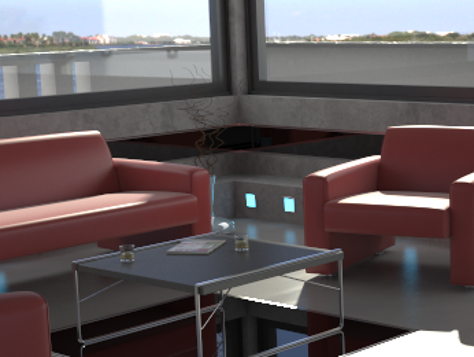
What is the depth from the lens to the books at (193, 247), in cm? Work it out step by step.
Edges: (167, 253), (225, 241)
True size across the view ≈ 32.2 cm
Apparent size = √((225 - 167)² + (253 - 241)²) = 59 px
Focal length ≈ 1210 px
Distance from the camera = focal length · true size / apparent size = 1210 · 32.2 / 59 = 660.4 cm
